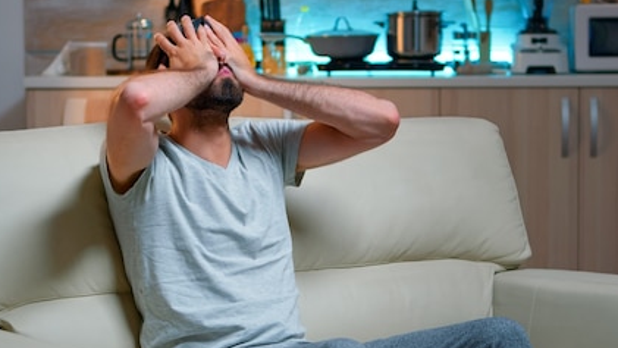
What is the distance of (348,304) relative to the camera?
316 cm

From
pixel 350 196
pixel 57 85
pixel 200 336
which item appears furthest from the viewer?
pixel 57 85

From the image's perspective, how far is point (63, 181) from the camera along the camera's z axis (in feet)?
9.31

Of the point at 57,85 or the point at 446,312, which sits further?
the point at 57,85

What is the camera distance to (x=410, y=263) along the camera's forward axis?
10.9ft

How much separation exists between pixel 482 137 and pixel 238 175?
0.83 meters

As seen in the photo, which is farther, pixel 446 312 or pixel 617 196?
pixel 617 196

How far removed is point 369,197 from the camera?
3277 mm

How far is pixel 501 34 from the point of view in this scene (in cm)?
621

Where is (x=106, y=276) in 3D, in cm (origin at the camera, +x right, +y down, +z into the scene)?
(-40, 20, 286)

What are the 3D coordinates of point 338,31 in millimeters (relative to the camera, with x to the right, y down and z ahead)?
(119, -577, 5840)

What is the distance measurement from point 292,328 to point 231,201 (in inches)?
10.9

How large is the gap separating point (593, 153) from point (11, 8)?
2527 millimetres

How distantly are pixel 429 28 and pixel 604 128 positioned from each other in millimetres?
819

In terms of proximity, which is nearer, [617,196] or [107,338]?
[107,338]

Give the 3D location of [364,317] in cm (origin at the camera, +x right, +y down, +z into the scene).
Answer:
(12, 32, 317)

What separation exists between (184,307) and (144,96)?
0.41 metres

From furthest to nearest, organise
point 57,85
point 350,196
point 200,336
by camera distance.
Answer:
point 57,85 > point 350,196 > point 200,336

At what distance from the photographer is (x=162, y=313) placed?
2742mm

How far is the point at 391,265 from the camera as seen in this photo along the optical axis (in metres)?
3.31

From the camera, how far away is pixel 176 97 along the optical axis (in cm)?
276

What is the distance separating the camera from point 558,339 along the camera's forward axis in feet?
10.4

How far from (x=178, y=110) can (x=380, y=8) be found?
341 cm
